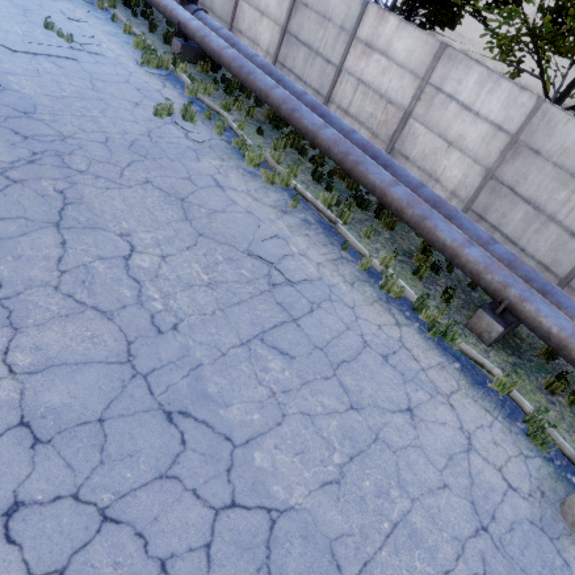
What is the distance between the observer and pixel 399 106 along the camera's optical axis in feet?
37.1

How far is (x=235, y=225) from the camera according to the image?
303 inches

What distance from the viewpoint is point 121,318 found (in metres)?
5.29

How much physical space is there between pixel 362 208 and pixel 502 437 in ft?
19.6

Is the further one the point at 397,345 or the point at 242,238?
the point at 242,238

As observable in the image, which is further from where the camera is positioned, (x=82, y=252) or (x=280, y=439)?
(x=82, y=252)

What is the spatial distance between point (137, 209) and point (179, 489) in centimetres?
457

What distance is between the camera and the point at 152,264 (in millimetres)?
6192

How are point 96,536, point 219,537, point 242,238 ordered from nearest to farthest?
point 96,536 < point 219,537 < point 242,238

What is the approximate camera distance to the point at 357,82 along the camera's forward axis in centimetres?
1219

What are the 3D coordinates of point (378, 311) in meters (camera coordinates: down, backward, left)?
(0.42, -7.25, -1.61)

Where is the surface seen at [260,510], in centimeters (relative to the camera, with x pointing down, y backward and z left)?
(216, -413, 25)

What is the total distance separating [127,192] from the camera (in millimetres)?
7294

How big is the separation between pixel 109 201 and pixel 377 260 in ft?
16.0

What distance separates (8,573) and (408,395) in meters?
4.69

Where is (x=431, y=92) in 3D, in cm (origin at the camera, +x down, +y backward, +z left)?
(-505, -1057, -374)

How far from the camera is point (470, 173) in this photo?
10189mm

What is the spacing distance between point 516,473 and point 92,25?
15.6m

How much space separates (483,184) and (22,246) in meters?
9.46

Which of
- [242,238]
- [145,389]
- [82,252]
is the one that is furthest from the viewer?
[242,238]

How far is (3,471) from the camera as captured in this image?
371cm

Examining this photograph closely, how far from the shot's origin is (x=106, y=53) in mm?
11730

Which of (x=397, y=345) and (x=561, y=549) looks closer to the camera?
(x=561, y=549)
